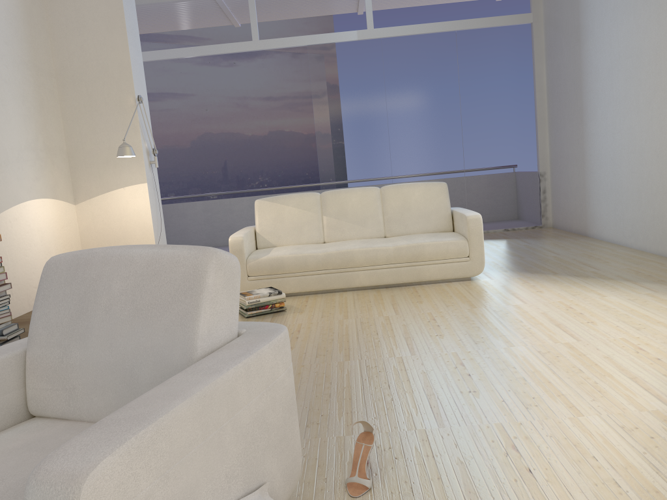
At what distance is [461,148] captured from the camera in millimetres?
7892

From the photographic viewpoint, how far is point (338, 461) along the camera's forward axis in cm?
206

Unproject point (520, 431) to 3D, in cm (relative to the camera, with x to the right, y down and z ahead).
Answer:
(69, 68, 215)

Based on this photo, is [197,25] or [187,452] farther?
[197,25]

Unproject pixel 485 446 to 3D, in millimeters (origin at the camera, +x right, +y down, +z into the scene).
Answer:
(544, 703, 2067)

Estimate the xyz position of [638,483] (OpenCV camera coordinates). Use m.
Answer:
(0.92, 0.71, 1.75)

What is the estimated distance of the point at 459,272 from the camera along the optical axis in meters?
4.92

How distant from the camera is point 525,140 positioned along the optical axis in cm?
787

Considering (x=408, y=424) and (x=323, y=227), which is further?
(x=323, y=227)

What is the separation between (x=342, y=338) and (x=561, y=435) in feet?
5.47

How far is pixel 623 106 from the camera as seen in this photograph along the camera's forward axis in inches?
225

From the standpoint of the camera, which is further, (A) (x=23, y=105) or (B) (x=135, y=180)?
(B) (x=135, y=180)

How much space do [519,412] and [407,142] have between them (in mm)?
5974

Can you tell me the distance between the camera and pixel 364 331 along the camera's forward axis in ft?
12.1

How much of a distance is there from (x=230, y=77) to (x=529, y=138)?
7.52 meters

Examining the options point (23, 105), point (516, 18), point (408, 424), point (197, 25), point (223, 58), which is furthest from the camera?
point (223, 58)

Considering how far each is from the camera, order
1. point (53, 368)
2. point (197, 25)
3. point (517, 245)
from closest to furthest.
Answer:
1. point (53, 368)
2. point (517, 245)
3. point (197, 25)

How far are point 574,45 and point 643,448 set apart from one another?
19.4 feet

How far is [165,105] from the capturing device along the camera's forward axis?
1207 cm

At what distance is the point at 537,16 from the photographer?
25.0 feet

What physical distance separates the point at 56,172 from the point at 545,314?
425 centimetres

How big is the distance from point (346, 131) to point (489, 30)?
231cm

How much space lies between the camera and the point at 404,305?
14.1 ft
